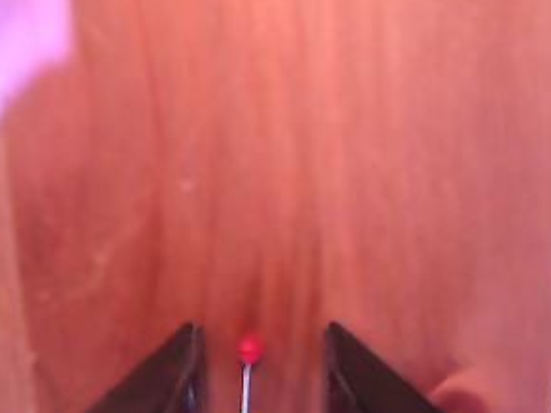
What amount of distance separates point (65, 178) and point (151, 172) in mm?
13

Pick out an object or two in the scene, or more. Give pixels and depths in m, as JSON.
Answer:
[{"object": "red pin", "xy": [248, 372], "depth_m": 0.134}]

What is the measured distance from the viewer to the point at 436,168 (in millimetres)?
131

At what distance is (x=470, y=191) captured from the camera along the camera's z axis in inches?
5.19

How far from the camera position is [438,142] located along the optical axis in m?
0.130

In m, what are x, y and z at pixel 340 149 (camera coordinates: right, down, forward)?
(0.010, -0.009, 0.130)

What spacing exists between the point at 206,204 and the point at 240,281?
0.043ft

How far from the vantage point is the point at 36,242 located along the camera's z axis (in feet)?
0.426

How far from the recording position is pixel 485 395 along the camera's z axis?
13.7 cm

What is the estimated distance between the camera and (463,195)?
0.132 m

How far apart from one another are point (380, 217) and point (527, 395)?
0.037m

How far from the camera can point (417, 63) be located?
12.8 cm

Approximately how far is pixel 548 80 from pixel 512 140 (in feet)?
0.034

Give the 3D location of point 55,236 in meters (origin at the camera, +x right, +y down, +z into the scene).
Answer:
(-0.034, 0.005, 0.130)

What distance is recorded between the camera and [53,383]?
134 millimetres
